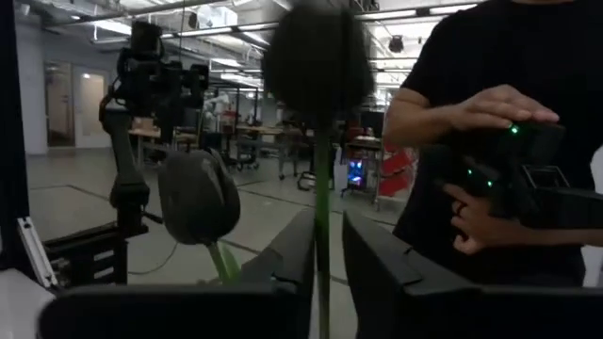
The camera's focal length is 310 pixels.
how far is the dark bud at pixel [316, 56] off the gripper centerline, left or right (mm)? Left: 7 millimeters.
